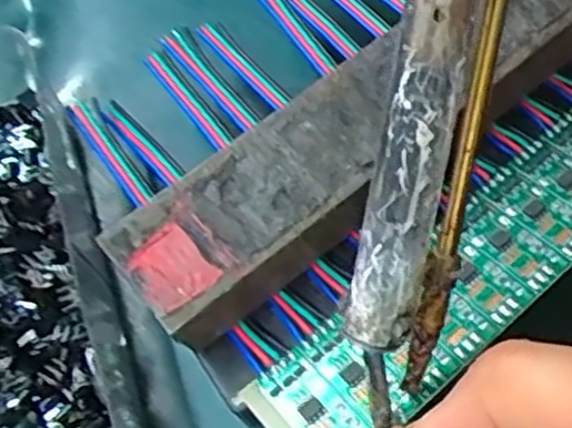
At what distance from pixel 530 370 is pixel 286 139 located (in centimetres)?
8.3

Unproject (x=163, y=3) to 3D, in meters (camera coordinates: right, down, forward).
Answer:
(-0.040, -0.070, 0.268)

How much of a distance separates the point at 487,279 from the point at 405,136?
0.06 metres

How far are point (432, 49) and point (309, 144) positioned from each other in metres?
0.06

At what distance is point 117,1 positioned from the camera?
27.1 cm

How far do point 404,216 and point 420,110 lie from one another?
2.0 centimetres

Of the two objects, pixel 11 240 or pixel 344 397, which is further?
pixel 11 240

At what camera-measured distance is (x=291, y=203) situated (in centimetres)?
18.4

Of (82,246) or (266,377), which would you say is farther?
(82,246)

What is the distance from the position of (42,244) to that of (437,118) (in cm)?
12.5

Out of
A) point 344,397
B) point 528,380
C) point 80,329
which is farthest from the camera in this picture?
point 80,329

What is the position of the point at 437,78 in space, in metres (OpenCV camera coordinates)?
(0.026, -0.024, 0.135)

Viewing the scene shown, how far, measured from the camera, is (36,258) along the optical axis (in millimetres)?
219

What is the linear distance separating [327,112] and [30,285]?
0.295 ft

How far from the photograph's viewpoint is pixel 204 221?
18.6cm

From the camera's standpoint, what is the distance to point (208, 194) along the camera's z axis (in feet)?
0.62

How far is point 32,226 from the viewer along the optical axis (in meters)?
0.22

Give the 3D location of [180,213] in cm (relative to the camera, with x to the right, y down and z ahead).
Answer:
(-2.4, 0.0, 18.8)

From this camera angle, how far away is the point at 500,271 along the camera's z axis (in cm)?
18.3

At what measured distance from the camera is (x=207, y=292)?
0.18 meters

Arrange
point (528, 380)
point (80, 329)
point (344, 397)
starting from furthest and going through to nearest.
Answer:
point (80, 329) → point (344, 397) → point (528, 380)

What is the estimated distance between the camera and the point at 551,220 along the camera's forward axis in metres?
0.19

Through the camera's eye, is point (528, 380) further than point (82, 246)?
No
